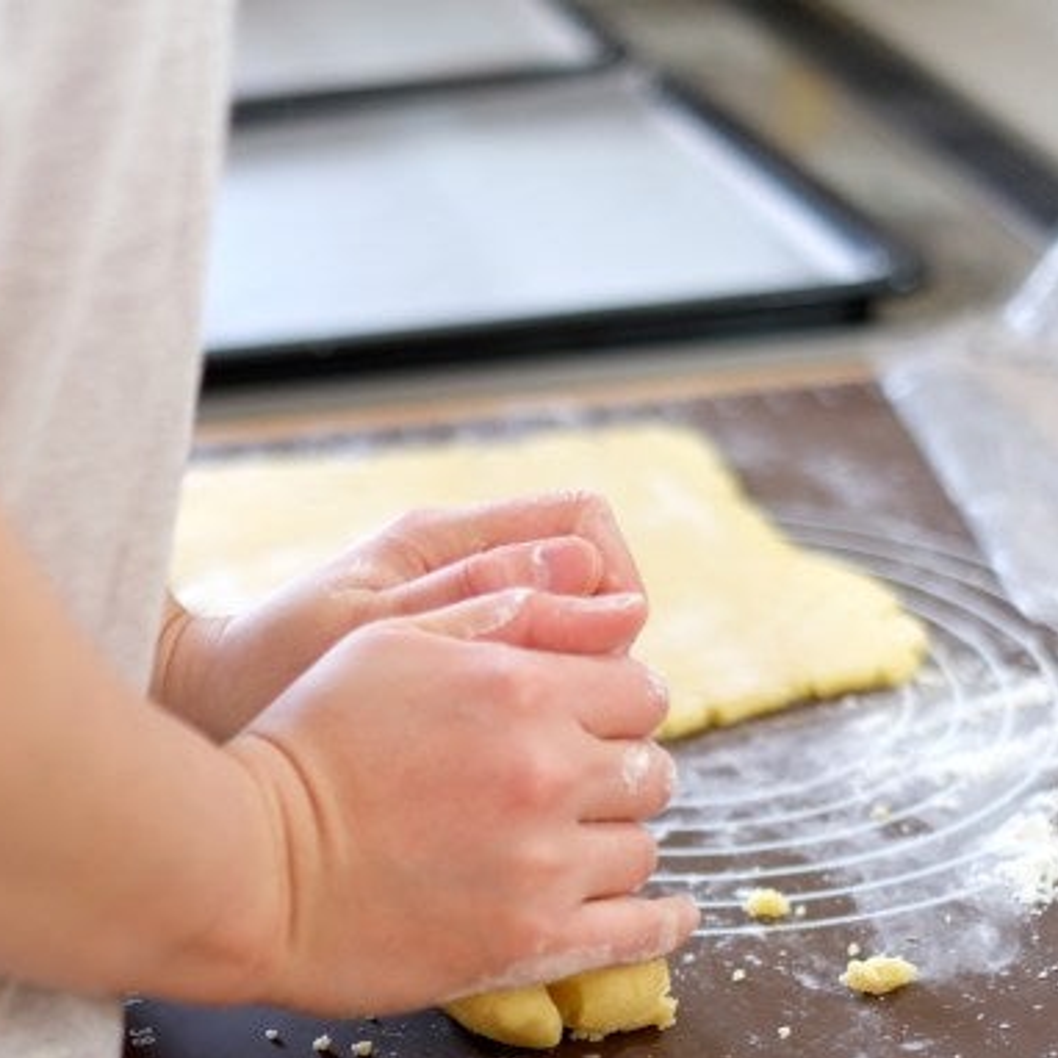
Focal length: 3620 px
What distance separates the spot at (455, 577) from the camera? Use a full sentence.
The distance from the camera to the spot at (455, 577) is 1.17 m.
What distance separates the spot at (6, 879) from the camera? Use a full sentence.
The distance from the camera to the spot at (6, 879) is 0.97 m.
What distance separates the pale yellow dough located at (666, 516) from the camera? Use a full sentence.
The distance from the camera to the pale yellow dough located at (666, 516) is 1.47 m.
What distance separates the metal baking sheet located at (516, 231) from the camera? Use a full sentence.
The distance from the camera to the metal baking sheet located at (516, 231) is 1.83 m.
